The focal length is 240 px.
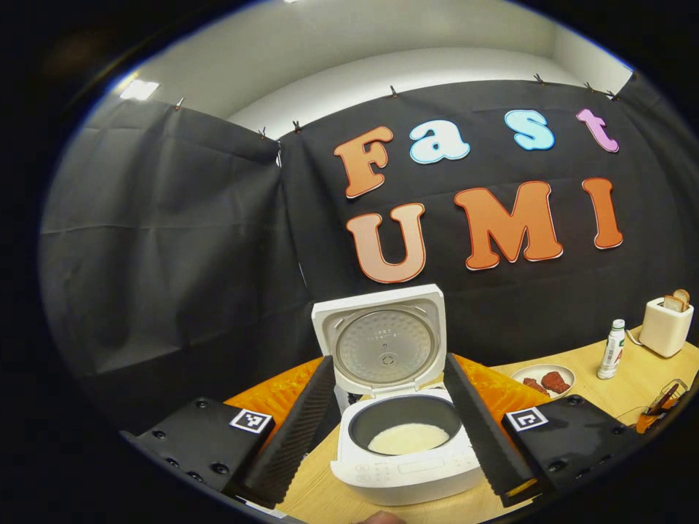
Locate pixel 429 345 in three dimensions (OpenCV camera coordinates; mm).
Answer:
(149, 184, 402)

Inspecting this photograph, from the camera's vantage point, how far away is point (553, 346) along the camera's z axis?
0.517 m

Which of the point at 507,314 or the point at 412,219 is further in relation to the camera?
the point at 412,219

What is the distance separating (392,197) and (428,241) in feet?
0.803

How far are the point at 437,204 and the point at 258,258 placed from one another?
2.344 ft

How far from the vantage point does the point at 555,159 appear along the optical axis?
0.487 m

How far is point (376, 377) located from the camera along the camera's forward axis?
1.413 feet

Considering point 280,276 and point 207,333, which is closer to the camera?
point 207,333

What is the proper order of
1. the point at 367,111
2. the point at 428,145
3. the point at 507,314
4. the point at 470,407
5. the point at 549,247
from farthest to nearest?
1. the point at 367,111
2. the point at 428,145
3. the point at 507,314
4. the point at 549,247
5. the point at 470,407

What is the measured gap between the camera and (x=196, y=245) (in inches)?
25.02

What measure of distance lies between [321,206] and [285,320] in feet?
1.924

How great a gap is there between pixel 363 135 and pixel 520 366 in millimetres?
1224

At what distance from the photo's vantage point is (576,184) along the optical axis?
1.486ft

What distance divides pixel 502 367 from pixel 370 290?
0.619 meters

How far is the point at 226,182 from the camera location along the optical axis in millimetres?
792

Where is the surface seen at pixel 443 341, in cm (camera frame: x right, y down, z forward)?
(17.4, 17.5, 39.5)

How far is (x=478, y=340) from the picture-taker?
0.690 m

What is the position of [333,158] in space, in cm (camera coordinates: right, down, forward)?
(-8.8, -54.1, 98.0)

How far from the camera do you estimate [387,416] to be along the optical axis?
1.289 ft

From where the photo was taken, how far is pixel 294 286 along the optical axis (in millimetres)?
1022

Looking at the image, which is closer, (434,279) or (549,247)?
(549,247)

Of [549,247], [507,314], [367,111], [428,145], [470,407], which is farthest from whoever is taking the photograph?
[367,111]

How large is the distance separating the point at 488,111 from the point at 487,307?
0.869 metres
